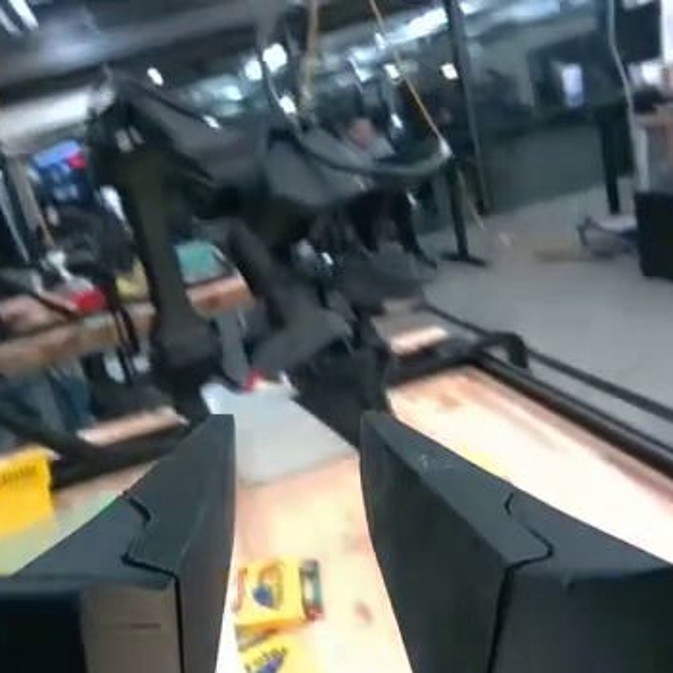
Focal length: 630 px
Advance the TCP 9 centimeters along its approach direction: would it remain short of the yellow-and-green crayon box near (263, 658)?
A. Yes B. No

A. Yes

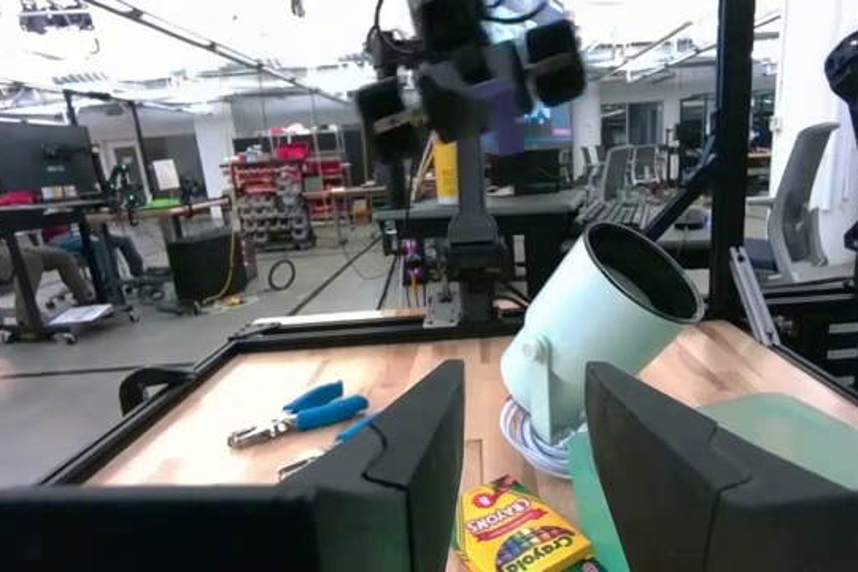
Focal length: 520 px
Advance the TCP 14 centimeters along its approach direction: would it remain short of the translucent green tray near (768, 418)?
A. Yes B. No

A. Yes

